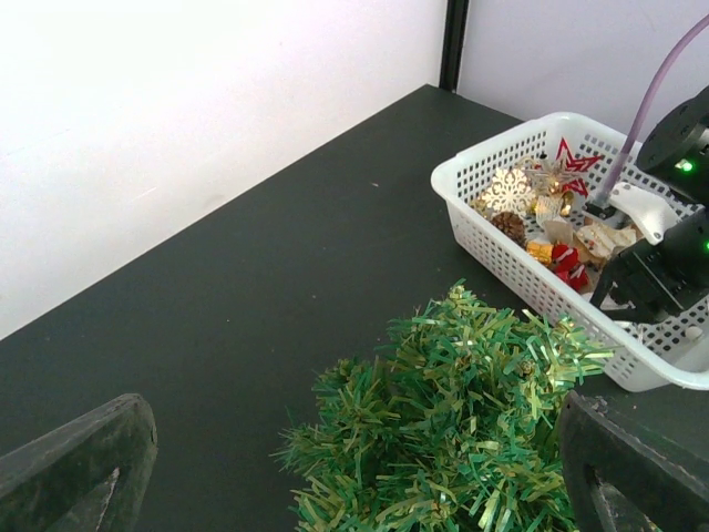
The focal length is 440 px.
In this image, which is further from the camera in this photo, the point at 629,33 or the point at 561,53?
the point at 561,53

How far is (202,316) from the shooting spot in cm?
52.8

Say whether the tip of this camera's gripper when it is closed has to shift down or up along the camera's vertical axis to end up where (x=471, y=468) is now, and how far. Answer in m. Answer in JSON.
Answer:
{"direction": "down", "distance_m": 0.031}

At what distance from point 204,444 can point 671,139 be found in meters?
0.47

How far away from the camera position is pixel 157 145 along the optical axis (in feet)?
1.75

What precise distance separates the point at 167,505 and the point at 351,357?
224mm

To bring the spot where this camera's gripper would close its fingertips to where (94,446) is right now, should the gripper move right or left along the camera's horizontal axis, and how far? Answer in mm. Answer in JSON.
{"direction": "left", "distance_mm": 45}

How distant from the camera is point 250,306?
53.5 cm

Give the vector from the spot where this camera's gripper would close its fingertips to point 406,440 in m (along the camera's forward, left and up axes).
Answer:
(0.087, -0.020, -0.039)

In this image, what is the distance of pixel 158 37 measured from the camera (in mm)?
469

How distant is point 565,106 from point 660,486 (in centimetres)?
85.4

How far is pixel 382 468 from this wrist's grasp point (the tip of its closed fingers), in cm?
10.8

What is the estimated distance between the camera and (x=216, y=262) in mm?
584

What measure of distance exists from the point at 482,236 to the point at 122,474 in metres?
0.45

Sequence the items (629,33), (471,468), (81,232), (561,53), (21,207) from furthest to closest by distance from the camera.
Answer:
(561,53) > (629,33) > (81,232) > (21,207) > (471,468)

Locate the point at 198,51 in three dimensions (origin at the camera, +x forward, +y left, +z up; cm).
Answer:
(50.9, 18.6, 25.7)

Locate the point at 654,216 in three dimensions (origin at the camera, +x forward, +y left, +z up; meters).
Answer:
(0.379, -0.262, 0.046)

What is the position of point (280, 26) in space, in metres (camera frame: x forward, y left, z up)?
(0.570, 0.100, 0.321)

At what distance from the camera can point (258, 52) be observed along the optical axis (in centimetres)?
56.7

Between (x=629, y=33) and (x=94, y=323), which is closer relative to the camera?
(x=94, y=323)

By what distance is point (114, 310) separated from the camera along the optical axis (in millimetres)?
539

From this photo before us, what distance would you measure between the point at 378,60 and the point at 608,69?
0.38 metres

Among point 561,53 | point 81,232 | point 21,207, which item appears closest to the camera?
point 21,207

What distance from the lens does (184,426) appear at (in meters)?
0.44

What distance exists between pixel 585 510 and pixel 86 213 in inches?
22.68

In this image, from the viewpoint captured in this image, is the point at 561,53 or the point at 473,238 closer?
the point at 473,238

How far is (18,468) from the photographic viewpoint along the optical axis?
60mm
